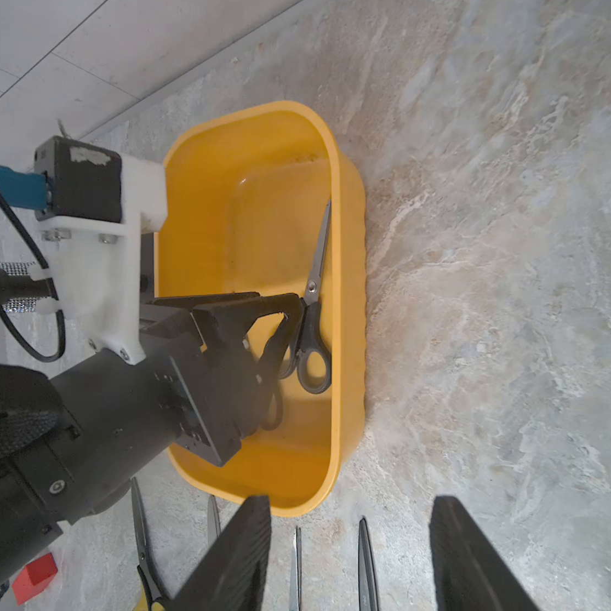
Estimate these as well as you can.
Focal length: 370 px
closer to gripper tips (the scissors at (308, 342), the shallow mustard-yellow plastic storage box at (257, 166)) = the scissors
